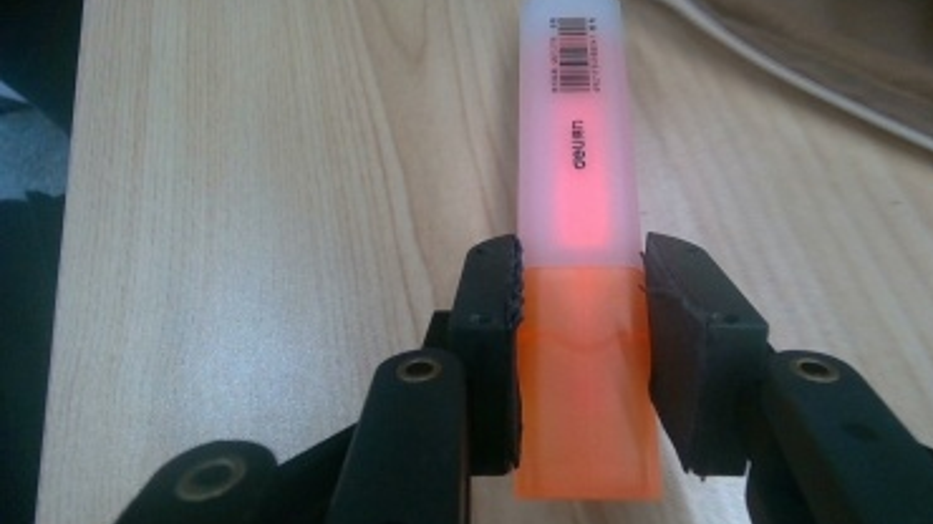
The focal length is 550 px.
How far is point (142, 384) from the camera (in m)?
0.123
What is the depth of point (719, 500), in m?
0.109
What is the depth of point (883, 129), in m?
0.142
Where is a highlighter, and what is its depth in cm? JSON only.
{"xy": [588, 444], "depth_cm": 7.3}
